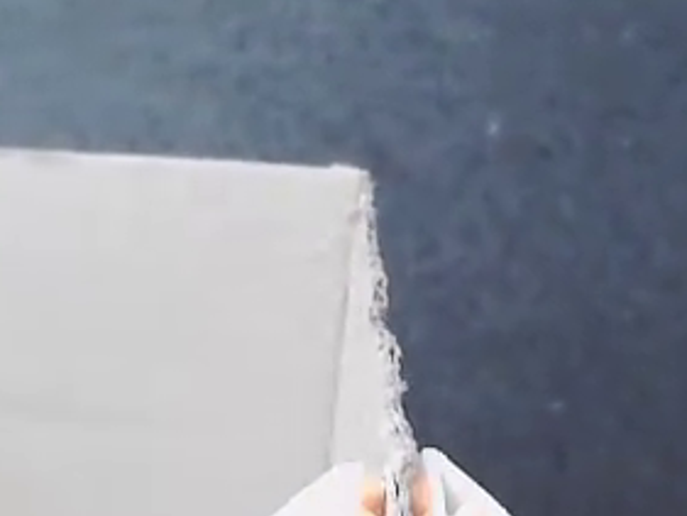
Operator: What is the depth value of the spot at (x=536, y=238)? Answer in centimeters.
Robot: I'd say 31.4cm.
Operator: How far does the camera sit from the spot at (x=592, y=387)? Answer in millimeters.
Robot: I'd say 294mm.
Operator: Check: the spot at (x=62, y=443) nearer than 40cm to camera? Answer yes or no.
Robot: yes
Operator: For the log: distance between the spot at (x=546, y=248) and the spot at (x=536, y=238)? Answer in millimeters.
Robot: Best guess: 4mm.
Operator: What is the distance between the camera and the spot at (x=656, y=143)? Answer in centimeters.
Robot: Its depth is about 31.5cm.
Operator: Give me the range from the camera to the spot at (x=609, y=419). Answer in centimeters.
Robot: Looks like 29.0cm.
